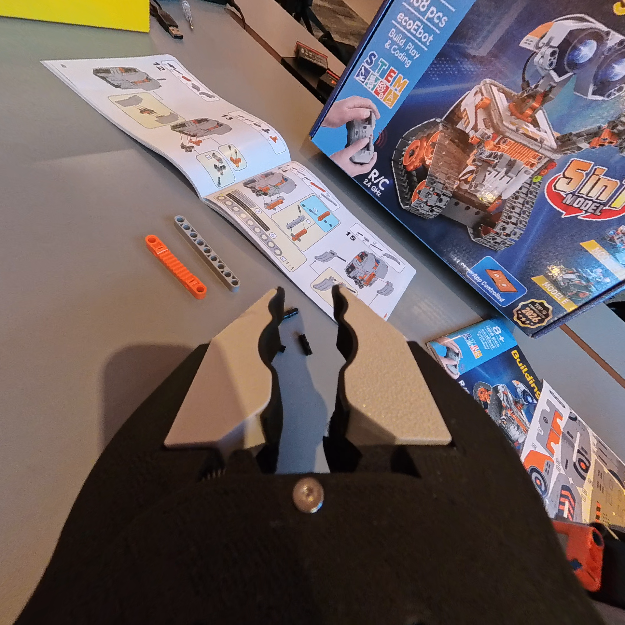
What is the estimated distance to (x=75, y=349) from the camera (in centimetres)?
14.1

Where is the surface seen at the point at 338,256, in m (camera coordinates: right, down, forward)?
(0.025, -0.054, 0.250)

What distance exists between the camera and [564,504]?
213 mm

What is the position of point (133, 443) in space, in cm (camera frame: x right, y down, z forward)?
(-4.3, 3.1, 6.3)

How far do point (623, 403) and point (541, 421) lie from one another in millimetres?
183

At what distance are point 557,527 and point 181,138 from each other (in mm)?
357

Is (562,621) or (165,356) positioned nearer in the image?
(562,621)

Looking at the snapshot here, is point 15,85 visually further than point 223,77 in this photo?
No

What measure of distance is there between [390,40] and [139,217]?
0.863 ft

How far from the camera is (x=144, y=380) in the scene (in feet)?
0.481

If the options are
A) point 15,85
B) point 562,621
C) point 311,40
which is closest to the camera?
point 562,621

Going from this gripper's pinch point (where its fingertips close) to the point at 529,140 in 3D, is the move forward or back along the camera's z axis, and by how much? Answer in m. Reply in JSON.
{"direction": "forward", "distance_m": 0.066}

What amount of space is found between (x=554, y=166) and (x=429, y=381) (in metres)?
0.260

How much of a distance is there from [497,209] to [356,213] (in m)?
0.134

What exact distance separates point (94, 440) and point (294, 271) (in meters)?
0.161

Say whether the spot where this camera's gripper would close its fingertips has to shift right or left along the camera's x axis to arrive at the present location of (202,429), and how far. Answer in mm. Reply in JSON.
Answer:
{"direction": "left", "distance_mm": 26}

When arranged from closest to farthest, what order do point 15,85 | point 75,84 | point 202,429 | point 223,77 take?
1. point 202,429
2. point 15,85
3. point 75,84
4. point 223,77

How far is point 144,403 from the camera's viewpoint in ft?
0.239

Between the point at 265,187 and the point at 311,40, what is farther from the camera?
the point at 311,40

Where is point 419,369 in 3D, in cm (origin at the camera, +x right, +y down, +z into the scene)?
(3.4, 1.8, 8.3)

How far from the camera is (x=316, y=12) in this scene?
9.685 ft

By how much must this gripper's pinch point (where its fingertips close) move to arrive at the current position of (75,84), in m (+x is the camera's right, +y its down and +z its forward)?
(-0.200, -0.181, 0.070)

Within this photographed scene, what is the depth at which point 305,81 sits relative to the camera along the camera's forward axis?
408 millimetres

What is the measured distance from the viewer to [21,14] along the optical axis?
0.762ft

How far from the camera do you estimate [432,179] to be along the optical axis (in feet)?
0.836

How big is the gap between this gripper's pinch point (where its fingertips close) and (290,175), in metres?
0.172

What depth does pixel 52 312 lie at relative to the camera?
0.145 metres
